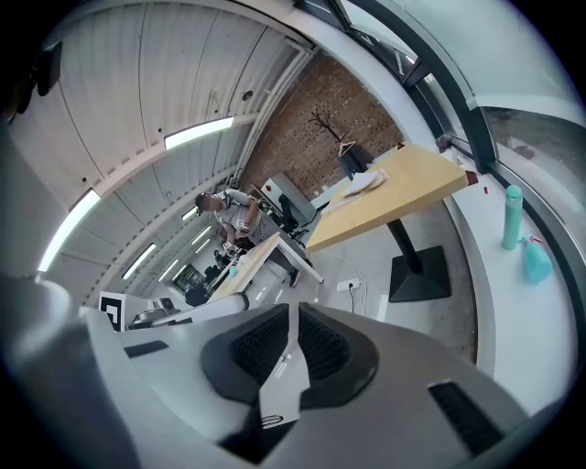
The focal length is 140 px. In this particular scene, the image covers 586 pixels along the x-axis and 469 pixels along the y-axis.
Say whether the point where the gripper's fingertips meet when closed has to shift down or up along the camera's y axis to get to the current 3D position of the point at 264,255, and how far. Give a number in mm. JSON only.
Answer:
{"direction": "down", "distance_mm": 121}

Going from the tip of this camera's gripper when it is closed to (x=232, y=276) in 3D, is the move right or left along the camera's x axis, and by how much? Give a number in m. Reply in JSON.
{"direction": "left", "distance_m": 0.652}

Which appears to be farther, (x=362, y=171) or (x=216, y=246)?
(x=216, y=246)

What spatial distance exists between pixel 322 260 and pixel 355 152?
2.068m

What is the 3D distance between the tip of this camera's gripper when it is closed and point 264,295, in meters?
2.549

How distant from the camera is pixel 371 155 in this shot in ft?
7.439

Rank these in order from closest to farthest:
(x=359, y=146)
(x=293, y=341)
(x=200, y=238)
(x=293, y=341)
(x=359, y=146)
(x=200, y=238)

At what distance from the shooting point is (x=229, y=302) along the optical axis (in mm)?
123

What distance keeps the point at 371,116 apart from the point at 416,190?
265.7cm

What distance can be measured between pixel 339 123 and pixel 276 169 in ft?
6.610

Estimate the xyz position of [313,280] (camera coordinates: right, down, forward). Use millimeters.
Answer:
(242, 566, 1670)

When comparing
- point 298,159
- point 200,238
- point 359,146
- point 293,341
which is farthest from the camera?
point 200,238

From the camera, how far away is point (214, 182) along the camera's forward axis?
362.7 cm

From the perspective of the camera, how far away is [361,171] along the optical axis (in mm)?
2346

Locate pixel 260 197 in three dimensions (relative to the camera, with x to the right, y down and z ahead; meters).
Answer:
(-1.144, -1.292, 4.537)

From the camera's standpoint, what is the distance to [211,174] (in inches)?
136.11

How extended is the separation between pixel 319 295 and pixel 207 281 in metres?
3.690

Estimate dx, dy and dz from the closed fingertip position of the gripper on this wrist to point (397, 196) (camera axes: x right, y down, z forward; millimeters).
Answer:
(325, -173, 252)

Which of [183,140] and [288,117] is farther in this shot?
[288,117]

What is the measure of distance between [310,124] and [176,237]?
17.201 feet

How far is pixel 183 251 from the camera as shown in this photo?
442.1 cm

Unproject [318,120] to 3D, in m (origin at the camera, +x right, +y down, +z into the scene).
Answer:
(0.443, -2.128, 2.109)

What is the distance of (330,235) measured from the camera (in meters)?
0.532

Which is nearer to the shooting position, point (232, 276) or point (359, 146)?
point (232, 276)

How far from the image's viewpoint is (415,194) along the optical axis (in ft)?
0.980

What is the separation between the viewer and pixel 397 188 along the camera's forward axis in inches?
15.20

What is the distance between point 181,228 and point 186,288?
2347mm
